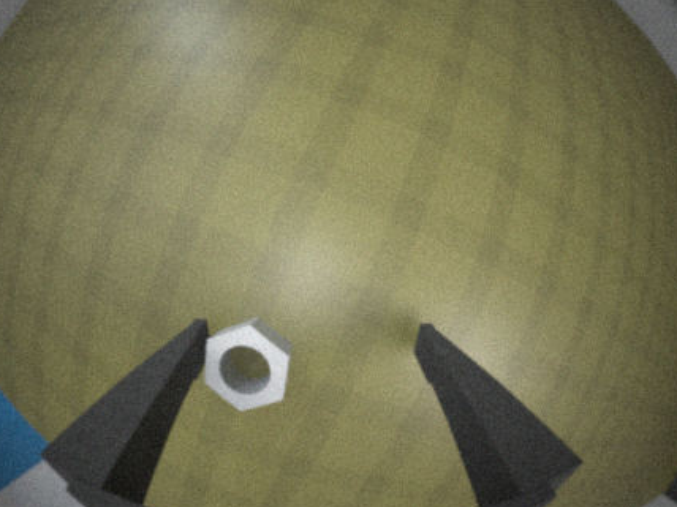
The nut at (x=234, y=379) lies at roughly 12.5 cm from the camera.
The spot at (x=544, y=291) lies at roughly 15.1 cm from the camera.
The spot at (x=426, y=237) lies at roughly 14.6 cm from the camera.
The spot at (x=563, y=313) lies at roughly 15.2 cm from the camera.
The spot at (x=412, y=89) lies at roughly 14.9 cm from the camera.
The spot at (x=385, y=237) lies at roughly 14.4 cm from the camera.
